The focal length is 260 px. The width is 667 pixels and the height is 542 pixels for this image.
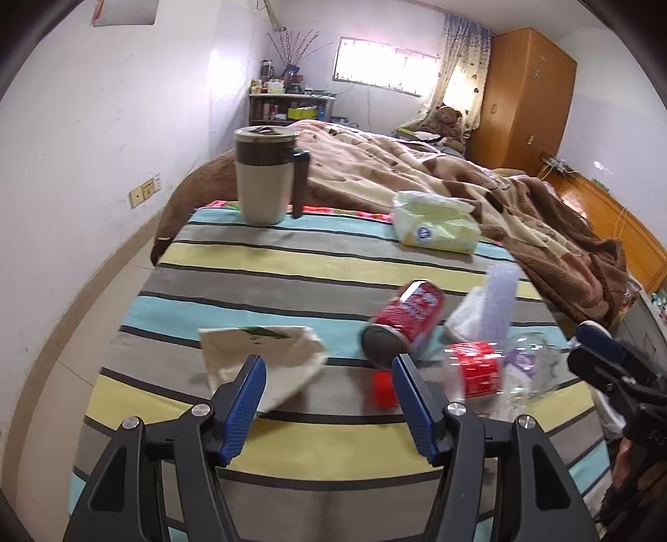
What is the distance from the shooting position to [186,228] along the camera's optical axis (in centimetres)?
32.4

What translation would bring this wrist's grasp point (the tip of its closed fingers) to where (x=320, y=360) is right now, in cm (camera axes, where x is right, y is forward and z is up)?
(-0.7, 4.4, -1.2)

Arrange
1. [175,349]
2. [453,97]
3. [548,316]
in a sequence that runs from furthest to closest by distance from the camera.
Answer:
[453,97], [548,316], [175,349]

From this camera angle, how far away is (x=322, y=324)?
238 millimetres

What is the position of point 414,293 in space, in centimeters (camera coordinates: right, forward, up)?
(7.3, 21.9, -0.1)

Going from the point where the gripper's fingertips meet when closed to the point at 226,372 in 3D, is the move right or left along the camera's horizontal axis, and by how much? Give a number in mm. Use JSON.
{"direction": "left", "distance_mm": 78}

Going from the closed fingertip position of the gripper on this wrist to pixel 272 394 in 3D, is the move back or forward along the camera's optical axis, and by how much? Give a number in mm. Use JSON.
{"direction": "forward", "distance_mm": 31}

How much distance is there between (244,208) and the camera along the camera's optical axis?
13.25 inches

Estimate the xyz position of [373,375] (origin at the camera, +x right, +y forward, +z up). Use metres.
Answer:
(0.035, 0.206, -0.070)

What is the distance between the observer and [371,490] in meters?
0.14

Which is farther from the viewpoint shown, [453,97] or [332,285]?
[453,97]

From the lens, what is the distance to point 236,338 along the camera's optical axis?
0.17m

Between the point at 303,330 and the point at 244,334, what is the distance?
42 mm

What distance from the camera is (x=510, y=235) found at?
0.62 meters

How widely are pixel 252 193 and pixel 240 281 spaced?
12.9 cm

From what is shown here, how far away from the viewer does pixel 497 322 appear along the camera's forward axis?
0.20 metres

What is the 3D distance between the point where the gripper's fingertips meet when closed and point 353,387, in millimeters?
79

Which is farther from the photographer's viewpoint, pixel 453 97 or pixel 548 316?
pixel 453 97

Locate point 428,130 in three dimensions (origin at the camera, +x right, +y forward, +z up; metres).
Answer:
(0.939, 1.981, 1.559)

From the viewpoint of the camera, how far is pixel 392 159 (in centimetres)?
90.9

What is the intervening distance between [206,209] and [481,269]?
45.2 cm

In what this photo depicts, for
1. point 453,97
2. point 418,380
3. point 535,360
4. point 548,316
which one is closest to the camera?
point 418,380

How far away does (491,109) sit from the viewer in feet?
5.02

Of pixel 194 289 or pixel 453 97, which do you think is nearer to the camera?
pixel 194 289

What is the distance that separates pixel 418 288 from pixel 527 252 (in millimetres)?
598

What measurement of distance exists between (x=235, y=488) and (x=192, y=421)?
4.24 inches

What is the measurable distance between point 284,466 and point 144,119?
4.601 feet
